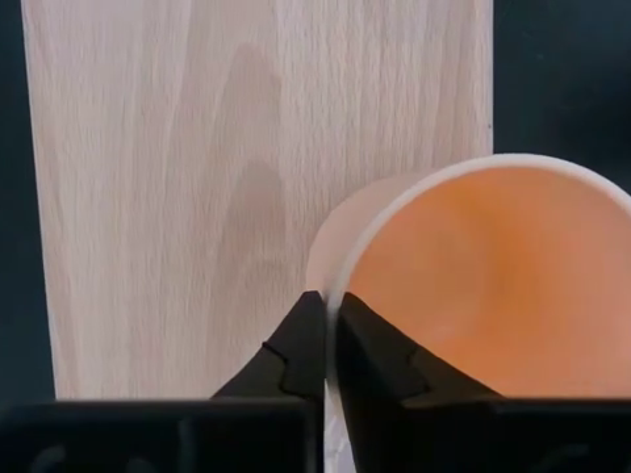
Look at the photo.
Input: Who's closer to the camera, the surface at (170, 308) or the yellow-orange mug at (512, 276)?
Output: the yellow-orange mug at (512, 276)
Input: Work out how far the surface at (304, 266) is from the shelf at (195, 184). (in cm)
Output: approximately 5.8 cm
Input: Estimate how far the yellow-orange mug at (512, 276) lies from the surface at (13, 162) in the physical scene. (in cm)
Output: approximately 20.4 cm
